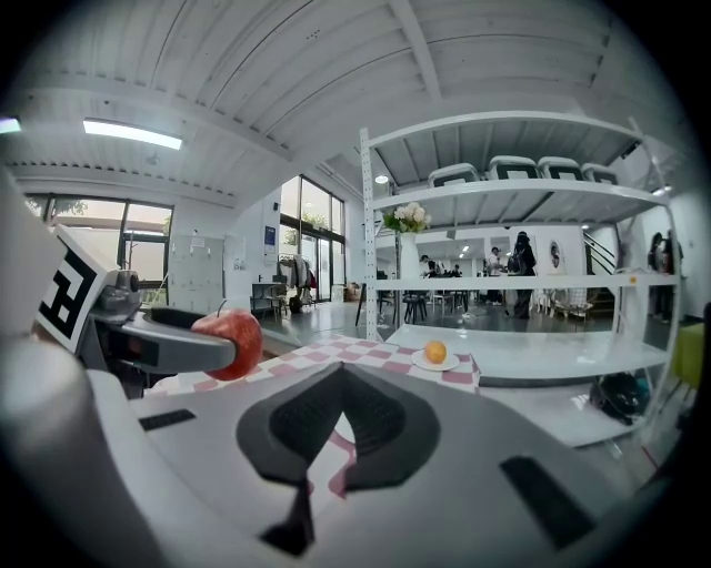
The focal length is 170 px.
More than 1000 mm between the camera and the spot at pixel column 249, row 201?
yes
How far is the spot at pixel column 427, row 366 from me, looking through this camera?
roughly 449 mm
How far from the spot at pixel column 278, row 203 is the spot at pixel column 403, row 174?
roughly 3496 mm
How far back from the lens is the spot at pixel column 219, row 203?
roughly 2536 mm
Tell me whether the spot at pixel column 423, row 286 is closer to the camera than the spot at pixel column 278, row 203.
yes
